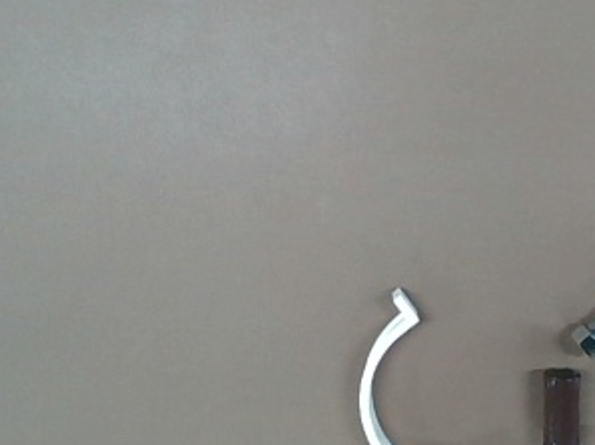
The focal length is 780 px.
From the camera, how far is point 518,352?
1.965ft

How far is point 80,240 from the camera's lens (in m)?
0.657

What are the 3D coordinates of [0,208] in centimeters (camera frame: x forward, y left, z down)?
(66.6, 23.1, -1.1)

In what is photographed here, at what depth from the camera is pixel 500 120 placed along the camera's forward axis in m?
0.584

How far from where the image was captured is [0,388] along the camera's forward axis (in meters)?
0.682

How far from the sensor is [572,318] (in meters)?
0.588

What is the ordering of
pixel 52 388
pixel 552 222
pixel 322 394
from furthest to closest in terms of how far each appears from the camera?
pixel 52 388, pixel 322 394, pixel 552 222

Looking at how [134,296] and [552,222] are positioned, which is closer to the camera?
[552,222]

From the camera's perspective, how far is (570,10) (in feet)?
1.853

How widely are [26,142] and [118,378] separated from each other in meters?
0.201

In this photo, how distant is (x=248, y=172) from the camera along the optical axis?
0.625 m

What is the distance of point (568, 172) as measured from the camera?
57.7cm

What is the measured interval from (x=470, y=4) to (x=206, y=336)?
335 millimetres

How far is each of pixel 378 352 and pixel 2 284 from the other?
309 mm

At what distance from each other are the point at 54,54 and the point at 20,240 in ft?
0.493

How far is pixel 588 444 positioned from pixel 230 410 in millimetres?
291

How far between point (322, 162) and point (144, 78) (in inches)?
6.02

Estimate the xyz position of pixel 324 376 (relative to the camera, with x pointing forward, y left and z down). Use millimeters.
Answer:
(631, -23, 124)

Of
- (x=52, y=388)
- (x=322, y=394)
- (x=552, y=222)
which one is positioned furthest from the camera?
(x=52, y=388)

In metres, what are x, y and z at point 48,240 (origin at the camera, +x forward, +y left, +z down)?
(0.661, 0.194, 0.014)

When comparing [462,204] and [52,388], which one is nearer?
[462,204]

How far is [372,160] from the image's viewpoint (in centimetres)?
60.6
